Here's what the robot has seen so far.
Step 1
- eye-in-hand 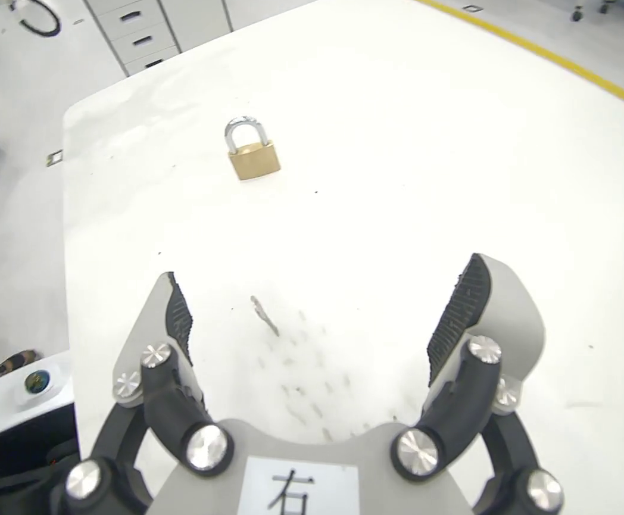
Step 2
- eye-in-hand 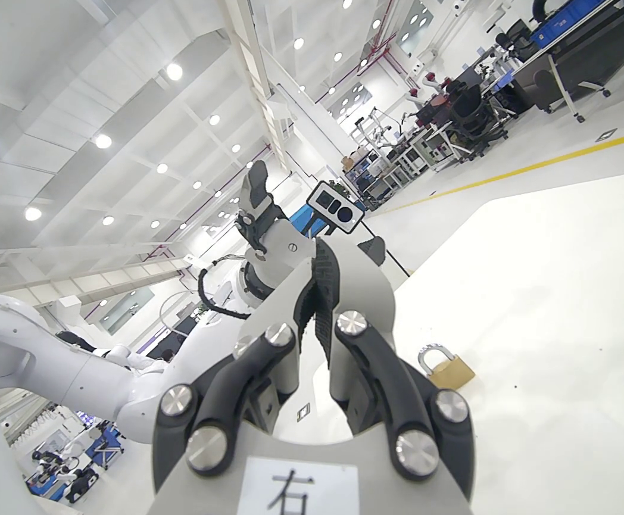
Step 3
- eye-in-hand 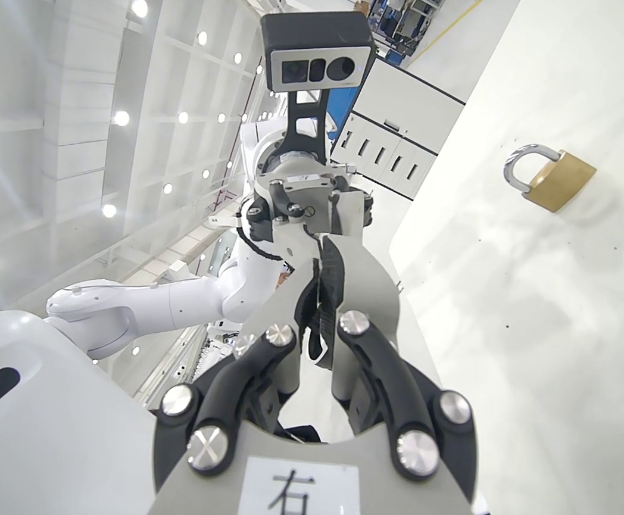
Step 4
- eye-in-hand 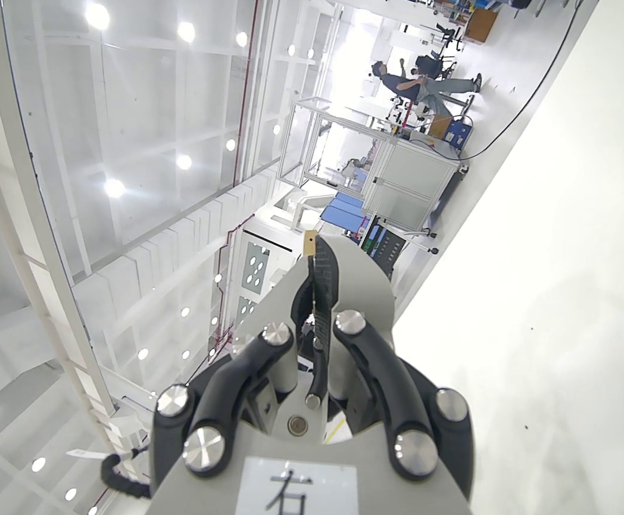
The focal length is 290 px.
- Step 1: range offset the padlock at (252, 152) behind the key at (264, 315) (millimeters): 61
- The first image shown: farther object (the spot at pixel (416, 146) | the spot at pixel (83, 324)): spot at pixel (416, 146)
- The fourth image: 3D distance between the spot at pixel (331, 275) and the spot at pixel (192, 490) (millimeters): 83
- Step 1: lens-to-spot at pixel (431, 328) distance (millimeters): 197
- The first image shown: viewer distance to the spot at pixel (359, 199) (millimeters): 261
